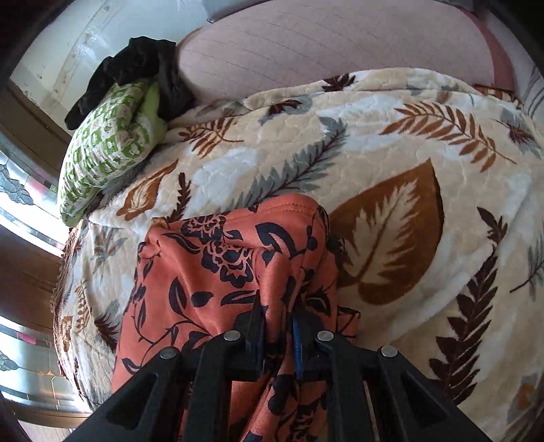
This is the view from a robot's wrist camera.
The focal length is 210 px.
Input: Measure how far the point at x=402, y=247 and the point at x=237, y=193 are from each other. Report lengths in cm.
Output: It's about 19.3 cm.
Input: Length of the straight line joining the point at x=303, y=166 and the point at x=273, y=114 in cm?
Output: It's about 13.6 cm.
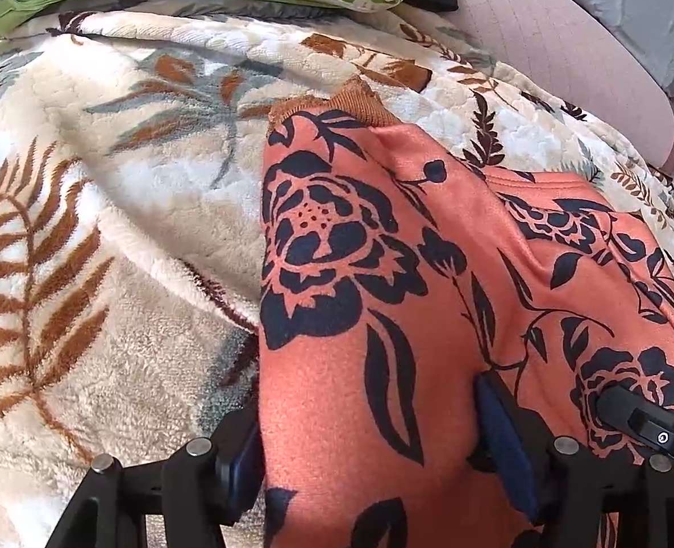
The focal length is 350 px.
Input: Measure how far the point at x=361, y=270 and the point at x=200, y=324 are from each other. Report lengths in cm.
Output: It's about 7.2 cm.
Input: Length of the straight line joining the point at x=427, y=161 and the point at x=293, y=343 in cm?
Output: It's about 10.9 cm.
